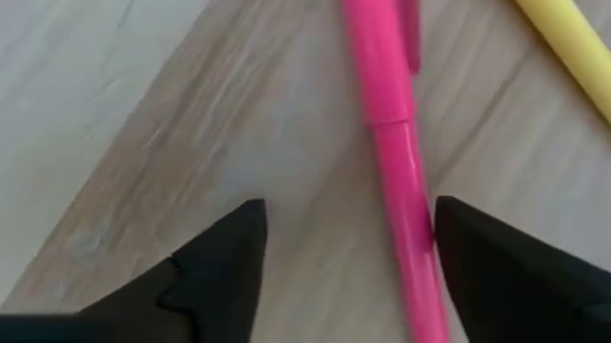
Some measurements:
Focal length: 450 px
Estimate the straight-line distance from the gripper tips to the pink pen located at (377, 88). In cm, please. Something like 3.1 cm.
